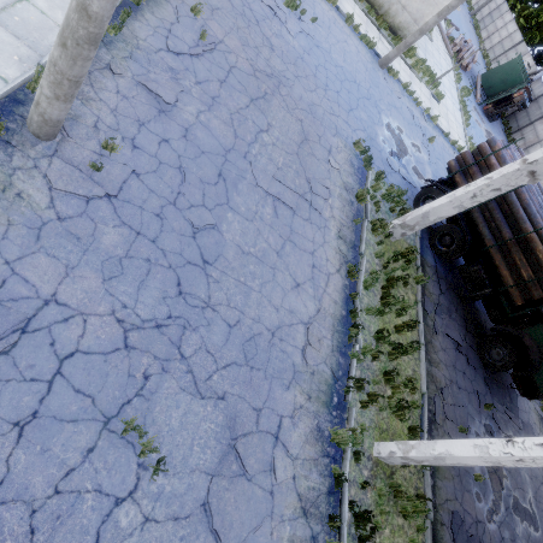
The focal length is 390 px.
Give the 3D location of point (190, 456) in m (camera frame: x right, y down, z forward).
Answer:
(-1.29, 2.91, 6.20)

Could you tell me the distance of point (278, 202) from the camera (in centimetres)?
998

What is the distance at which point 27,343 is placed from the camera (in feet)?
17.1

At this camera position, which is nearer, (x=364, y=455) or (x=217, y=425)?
(x=217, y=425)

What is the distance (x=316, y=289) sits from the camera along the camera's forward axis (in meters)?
9.78

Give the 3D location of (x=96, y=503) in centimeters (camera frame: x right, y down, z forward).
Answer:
(-234, 308, 519)

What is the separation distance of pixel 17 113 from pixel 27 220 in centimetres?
198

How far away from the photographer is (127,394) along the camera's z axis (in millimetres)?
5890

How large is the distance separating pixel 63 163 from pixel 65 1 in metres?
3.98

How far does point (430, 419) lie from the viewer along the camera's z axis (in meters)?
11.2

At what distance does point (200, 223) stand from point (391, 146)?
1166 centimetres

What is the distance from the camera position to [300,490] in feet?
24.5

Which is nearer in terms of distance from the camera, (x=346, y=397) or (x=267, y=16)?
(x=346, y=397)

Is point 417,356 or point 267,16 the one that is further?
point 267,16

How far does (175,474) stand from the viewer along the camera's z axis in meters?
5.98

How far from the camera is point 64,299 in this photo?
571cm

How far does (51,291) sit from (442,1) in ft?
82.9

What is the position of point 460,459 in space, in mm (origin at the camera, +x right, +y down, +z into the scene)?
(3666, 3642, 7936)

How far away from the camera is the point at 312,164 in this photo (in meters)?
11.7

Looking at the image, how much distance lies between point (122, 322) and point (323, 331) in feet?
16.1

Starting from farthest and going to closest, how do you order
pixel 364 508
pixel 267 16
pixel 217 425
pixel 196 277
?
pixel 267 16
pixel 364 508
pixel 196 277
pixel 217 425

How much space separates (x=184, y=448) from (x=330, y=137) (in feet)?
35.0

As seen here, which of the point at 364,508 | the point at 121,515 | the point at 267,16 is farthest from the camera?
the point at 267,16
